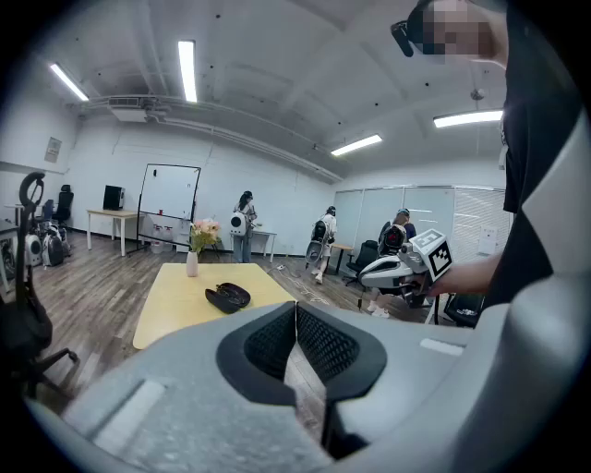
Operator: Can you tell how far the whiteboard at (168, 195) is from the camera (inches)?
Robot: roughly 75.7in
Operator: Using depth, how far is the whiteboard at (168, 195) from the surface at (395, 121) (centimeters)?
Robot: roughly 485.7cm
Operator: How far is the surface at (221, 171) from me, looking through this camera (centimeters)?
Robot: roughly 315.6cm
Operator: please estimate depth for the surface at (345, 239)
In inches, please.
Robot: roughly 156.0in
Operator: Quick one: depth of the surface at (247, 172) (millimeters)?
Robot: roughly 3466mm
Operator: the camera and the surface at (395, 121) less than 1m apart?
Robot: no
